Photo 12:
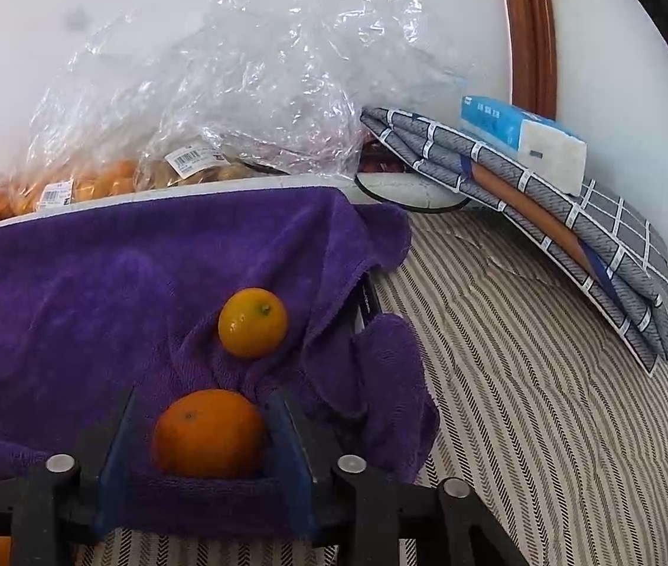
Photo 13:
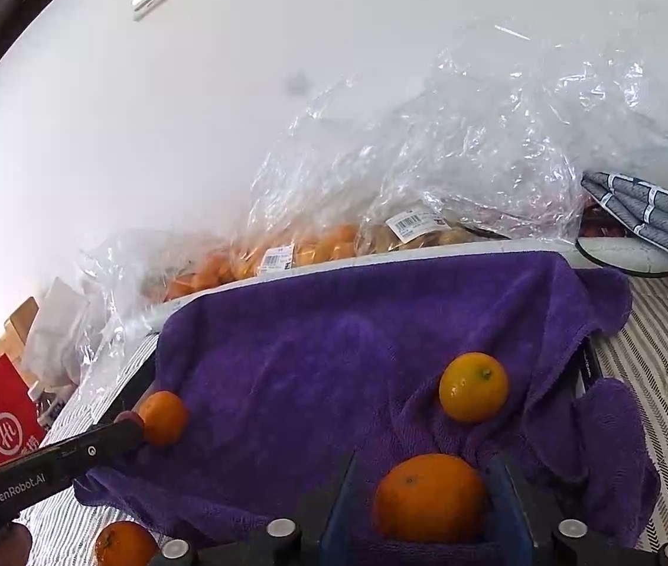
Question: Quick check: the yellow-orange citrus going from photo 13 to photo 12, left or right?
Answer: Left.

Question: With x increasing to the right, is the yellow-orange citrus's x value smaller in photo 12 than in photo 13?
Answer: Yes.

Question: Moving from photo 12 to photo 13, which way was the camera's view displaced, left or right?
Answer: Left.

